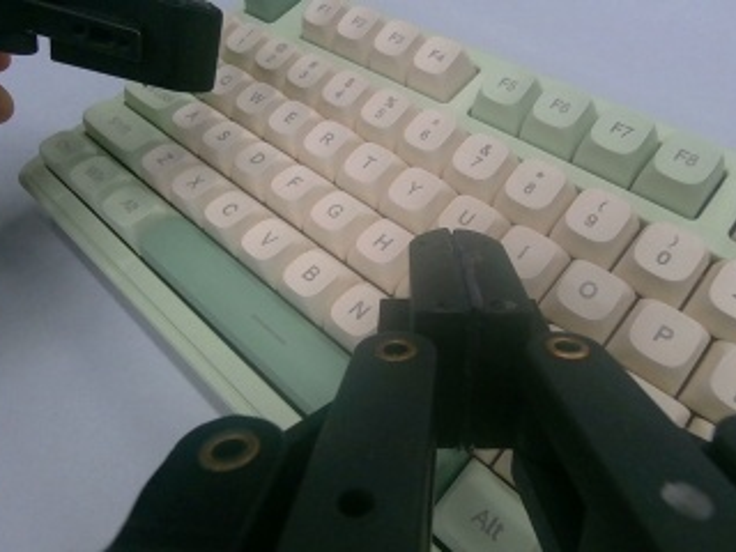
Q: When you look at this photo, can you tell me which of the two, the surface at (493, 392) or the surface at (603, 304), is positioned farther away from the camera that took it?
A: surface at (603, 304)
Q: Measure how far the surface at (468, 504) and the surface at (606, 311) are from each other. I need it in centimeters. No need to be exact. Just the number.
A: 5
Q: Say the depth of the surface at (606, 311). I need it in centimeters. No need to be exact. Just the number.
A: 11
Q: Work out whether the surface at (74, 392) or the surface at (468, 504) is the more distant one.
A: surface at (74, 392)
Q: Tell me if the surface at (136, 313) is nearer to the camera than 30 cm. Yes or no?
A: Yes
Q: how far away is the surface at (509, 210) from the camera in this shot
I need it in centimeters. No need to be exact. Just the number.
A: 13
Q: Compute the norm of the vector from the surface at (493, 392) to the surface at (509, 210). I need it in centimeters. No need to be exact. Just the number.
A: 7
